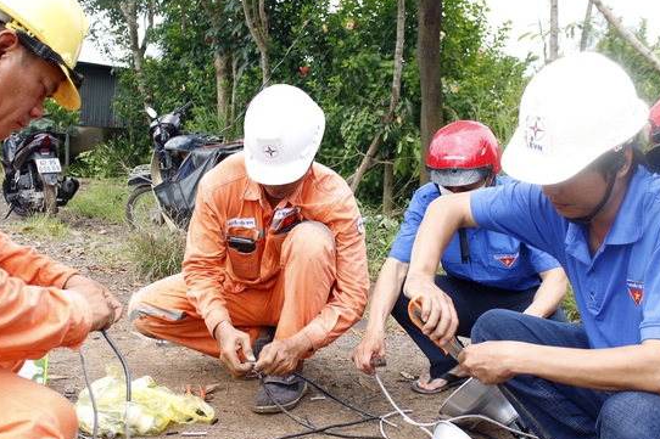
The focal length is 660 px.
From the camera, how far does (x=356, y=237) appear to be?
3.24 m

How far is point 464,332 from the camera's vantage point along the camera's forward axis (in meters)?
3.53

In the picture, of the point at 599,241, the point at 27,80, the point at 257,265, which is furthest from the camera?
the point at 257,265

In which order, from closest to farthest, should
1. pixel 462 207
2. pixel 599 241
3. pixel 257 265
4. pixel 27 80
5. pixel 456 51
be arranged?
pixel 27 80 → pixel 599 241 → pixel 462 207 → pixel 257 265 → pixel 456 51

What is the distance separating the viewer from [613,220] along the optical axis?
2192mm

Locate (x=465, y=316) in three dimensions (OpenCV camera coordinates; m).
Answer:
(0.71, 0.51, 3.45)

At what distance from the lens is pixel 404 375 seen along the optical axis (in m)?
3.72

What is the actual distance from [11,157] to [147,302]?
5186 millimetres

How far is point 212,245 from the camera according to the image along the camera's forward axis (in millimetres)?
3230

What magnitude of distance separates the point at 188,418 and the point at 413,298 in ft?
3.91

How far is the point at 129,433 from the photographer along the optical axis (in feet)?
8.46

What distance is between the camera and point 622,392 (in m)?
2.03

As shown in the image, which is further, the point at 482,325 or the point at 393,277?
the point at 393,277

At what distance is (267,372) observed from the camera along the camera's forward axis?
2901 millimetres

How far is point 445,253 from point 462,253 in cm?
10

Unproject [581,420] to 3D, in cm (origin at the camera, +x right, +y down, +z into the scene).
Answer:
(91, 73, 241)

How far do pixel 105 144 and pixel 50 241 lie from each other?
25.4ft

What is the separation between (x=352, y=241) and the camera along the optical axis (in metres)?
3.23

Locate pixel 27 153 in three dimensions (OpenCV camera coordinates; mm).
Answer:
(-3459, -751, 7510)

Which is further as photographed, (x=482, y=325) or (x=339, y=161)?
(x=339, y=161)

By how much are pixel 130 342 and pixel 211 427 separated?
1.24m

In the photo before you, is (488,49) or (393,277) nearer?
(393,277)

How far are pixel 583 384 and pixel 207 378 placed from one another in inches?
80.4
